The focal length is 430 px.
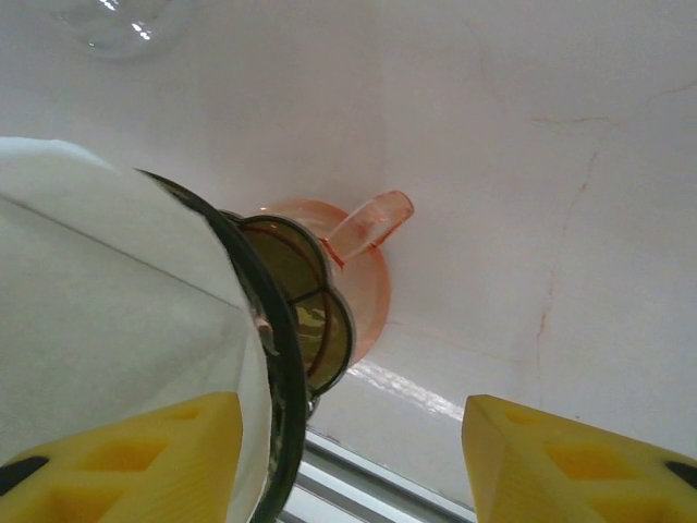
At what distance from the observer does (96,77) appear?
28.1cm

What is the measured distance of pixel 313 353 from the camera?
0.550 feet

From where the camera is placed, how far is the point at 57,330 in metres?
0.114

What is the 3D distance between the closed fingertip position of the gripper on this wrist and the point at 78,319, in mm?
81

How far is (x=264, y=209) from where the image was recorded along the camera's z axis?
0.864 feet

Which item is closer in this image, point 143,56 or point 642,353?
point 642,353

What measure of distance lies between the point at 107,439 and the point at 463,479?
0.234 m

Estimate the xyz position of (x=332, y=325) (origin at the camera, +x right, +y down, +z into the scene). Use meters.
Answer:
(-0.005, 0.024, 0.164)

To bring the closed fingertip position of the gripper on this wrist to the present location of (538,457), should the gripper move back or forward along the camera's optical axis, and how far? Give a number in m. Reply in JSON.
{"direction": "back", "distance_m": 0.029}

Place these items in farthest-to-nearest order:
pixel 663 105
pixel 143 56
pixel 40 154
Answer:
pixel 143 56, pixel 663 105, pixel 40 154

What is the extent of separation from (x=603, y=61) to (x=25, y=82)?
1.189 feet

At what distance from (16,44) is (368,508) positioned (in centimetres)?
38.8

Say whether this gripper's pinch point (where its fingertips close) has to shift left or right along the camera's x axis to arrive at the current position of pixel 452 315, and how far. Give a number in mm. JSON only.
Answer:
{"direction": "right", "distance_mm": 59}

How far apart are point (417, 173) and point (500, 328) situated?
0.322 ft

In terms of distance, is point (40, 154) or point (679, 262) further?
point (679, 262)

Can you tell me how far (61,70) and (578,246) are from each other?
1.128 ft

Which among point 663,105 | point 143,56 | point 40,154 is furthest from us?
point 143,56

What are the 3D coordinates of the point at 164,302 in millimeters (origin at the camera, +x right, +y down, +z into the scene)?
(-58, 13, 136)

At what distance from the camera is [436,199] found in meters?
0.240

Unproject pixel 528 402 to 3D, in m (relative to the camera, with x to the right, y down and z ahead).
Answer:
(0.102, 0.079, 0.239)

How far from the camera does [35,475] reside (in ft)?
0.195

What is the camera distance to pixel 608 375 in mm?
228

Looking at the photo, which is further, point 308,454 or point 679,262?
point 308,454

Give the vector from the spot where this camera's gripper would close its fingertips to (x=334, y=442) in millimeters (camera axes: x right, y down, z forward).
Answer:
(-9, 80, 174)

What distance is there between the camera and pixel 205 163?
269 millimetres

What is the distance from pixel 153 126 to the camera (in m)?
0.275
